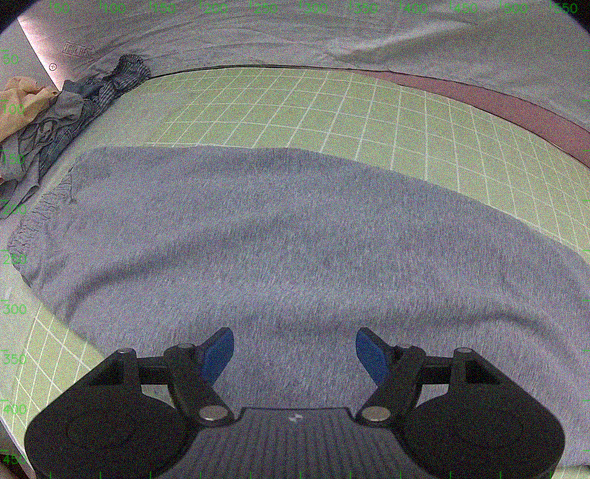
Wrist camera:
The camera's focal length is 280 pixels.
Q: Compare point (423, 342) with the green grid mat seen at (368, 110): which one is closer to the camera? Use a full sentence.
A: Between point (423, 342) and the green grid mat seen at (368, 110), the one closer to the camera is point (423, 342).
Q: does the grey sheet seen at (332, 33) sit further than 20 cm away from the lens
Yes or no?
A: Yes
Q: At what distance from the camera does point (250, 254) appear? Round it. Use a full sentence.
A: In this image, the depth of point (250, 254) is roughly 21 cm.
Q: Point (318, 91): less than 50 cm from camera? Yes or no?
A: Yes
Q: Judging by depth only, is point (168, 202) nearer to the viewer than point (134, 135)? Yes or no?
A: Yes
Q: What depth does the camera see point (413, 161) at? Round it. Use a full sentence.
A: The camera sees point (413, 161) at a depth of 26 cm.
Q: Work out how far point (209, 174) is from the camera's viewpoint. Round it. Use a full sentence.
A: The camera sees point (209, 174) at a depth of 26 cm.
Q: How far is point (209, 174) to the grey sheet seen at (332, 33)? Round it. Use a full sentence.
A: In the real scene, point (209, 174) and the grey sheet seen at (332, 33) are separated by 30 cm, point to point.
